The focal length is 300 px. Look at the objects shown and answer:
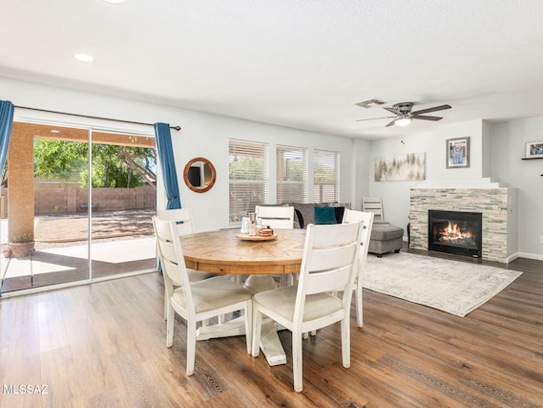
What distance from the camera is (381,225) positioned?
5800 mm

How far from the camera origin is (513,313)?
2.94 meters

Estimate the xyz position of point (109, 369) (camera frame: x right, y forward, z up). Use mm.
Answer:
(-1092, 2026, -1110)

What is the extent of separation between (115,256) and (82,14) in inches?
149

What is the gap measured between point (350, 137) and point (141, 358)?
20.7 ft

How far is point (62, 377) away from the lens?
6.34ft

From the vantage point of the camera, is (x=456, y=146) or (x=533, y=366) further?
(x=456, y=146)

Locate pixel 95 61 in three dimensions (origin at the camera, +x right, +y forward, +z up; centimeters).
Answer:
(-170, 292, 138)

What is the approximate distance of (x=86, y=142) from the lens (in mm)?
3992

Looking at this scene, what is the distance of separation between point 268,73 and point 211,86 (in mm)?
819

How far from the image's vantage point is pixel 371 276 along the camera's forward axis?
4148mm

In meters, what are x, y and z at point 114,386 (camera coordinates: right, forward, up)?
(-0.97, 1.85, -1.12)

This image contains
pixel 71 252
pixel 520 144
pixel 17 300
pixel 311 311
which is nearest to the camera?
pixel 311 311

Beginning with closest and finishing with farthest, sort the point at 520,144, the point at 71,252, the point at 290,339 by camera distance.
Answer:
the point at 290,339 → the point at 71,252 → the point at 520,144

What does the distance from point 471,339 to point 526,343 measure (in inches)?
15.1

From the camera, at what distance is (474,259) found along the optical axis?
17.2 ft

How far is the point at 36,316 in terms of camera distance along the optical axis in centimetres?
286

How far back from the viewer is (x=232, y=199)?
536 centimetres

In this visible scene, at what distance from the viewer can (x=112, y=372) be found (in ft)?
6.54

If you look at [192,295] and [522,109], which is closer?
[192,295]

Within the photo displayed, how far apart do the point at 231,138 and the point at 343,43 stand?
3000 millimetres

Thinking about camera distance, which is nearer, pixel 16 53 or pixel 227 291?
pixel 227 291

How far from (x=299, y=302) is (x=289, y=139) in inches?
186
